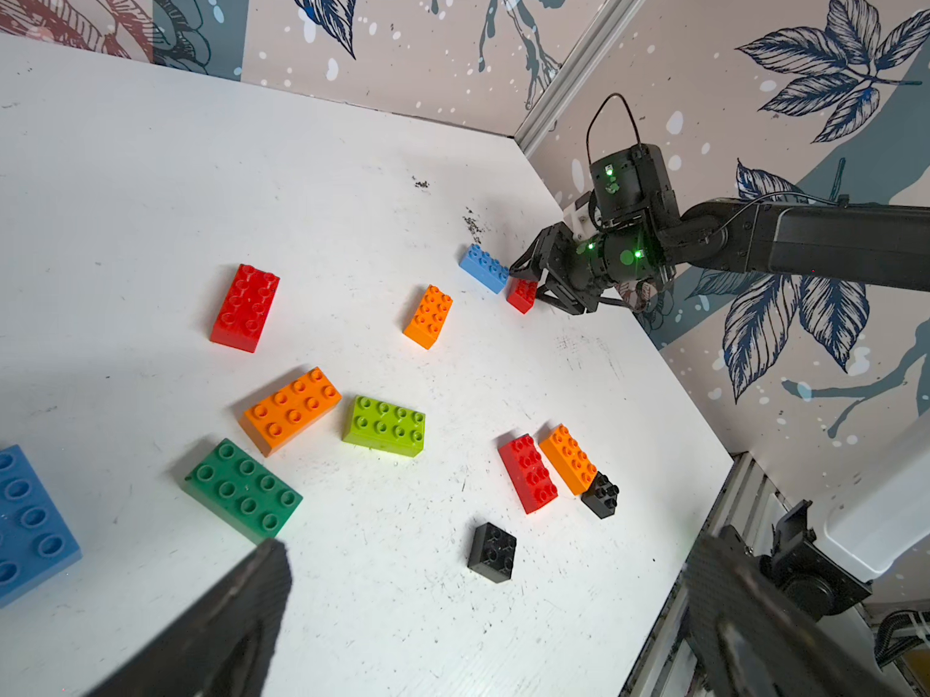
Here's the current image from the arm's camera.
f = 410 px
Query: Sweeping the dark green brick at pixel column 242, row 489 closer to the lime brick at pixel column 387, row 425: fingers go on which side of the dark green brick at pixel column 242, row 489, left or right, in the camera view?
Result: Left
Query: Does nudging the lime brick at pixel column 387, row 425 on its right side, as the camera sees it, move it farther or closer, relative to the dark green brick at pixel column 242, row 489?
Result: Closer
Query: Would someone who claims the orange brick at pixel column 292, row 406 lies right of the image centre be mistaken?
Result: Yes
